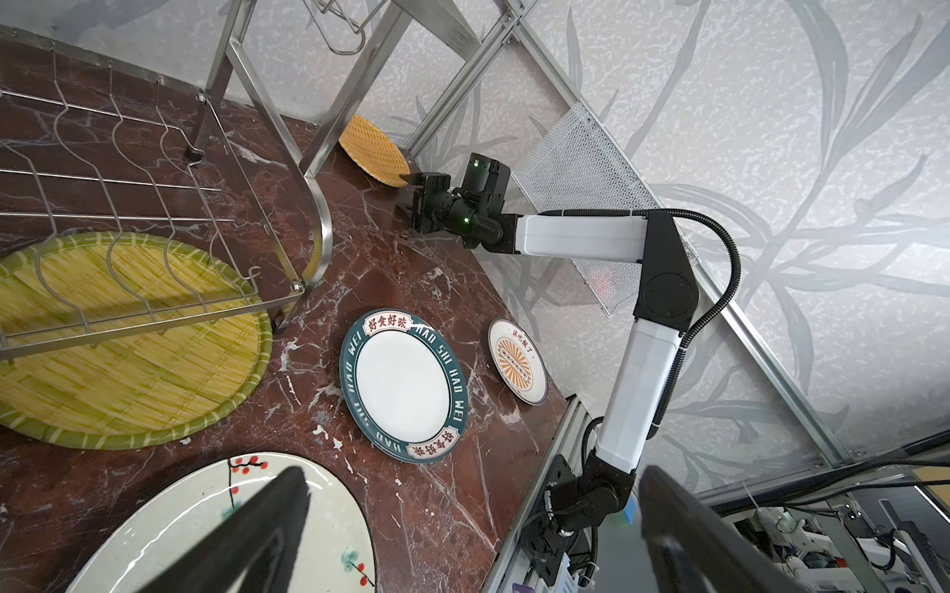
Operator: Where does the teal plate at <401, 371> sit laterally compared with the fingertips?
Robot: Left 9.4 cm
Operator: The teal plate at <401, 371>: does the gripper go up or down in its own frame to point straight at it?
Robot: Down
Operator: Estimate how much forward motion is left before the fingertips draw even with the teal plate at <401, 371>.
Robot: 30.4 cm
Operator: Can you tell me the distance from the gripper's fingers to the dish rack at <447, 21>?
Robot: 19.4 cm
